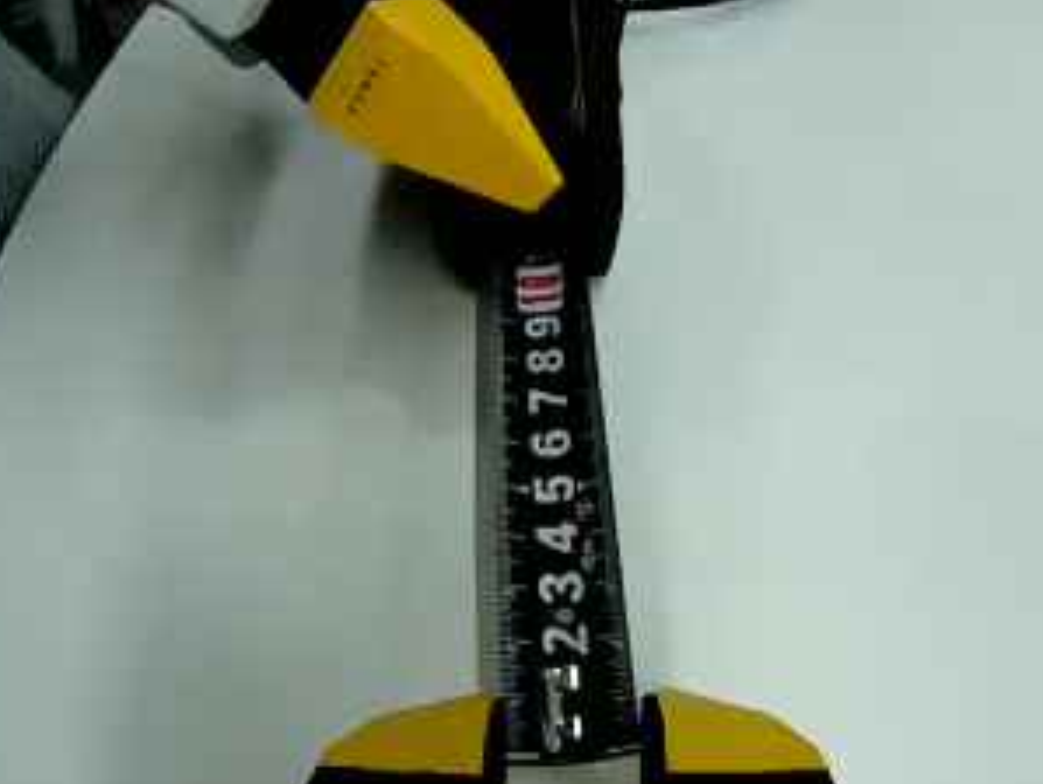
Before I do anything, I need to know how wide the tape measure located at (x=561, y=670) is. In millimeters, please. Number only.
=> 21
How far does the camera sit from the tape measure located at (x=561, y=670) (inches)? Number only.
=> 4.4
